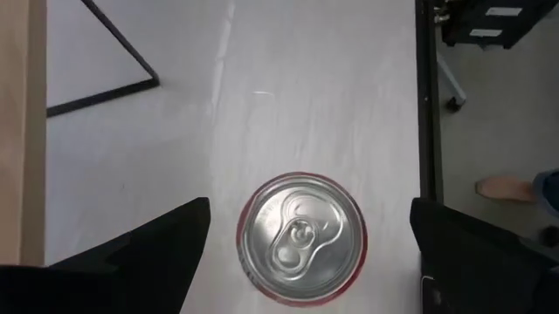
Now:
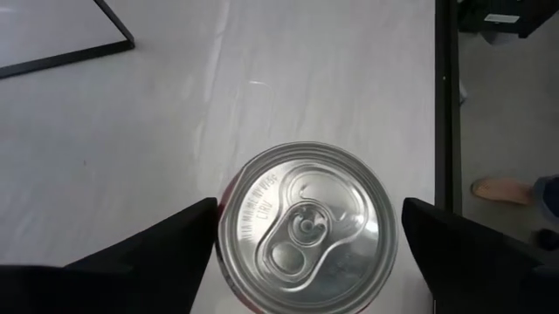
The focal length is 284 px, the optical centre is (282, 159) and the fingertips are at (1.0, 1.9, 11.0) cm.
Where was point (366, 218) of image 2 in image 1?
[341, 227]
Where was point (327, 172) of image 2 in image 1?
[314, 195]
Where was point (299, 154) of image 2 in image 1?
[293, 183]
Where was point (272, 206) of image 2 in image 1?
[276, 221]
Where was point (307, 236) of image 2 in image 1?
[301, 241]
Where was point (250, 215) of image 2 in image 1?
[261, 228]
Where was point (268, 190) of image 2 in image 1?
[272, 211]
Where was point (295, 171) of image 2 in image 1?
[291, 196]
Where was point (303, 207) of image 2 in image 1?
[297, 221]
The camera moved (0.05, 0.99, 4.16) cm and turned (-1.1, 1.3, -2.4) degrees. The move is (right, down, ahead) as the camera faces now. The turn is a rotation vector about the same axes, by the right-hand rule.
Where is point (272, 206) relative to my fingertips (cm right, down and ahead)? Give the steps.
Same point in image 1: (276, 221)
Lens distortion: small
Corrected for the turn = (276, 221) rotated by (1.1, -1.3, 2.4) degrees = (267, 215)
Shift in y = 215 - 206 = 9 px, too small to triangulate
Depth by eye ~ 9.5 cm
Right of the camera = (x - centre x) * depth / focal length = (272 - 282) * 9.5 / 284 = -0.3 cm
Down from the camera = (y - centre y) * depth / focal length = (206 - 159) * 9.5 / 284 = 1.6 cm
Offset = (right, down, depth) - fingertips = (-0.3, 1.6, 9.5) - (1.0, 1.9, 11.0) = (-1.3, -0.3, -1.5) cm
If I closed now, would that point be between the fingertips? yes
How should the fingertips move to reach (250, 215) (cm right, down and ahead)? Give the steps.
Same point in image 1: (261, 228)
Lens distortion: small
Corrected for the turn = (261, 228) rotated by (1.1, -1.3, 2.4) degrees = (252, 221)
Shift in y = 221 - 215 = 6 px, too small to triangulate
Depth by eye ~ 9.4 cm
Right of the camera = (x - centre x) * depth / focal length = (250 - 282) * 9.4 / 284 = -1.1 cm
Down from the camera = (y - centre y) * depth / focal length = (215 - 159) * 9.4 / 284 = 1.9 cm
Offset = (right, down, depth) - fingertips = (-1.1, 1.9, 9.4) - (1.0, 1.9, 11.0) = (-2.1, 0.0, -1.6) cm
If I closed now, would that point be between the fingertips? maybe
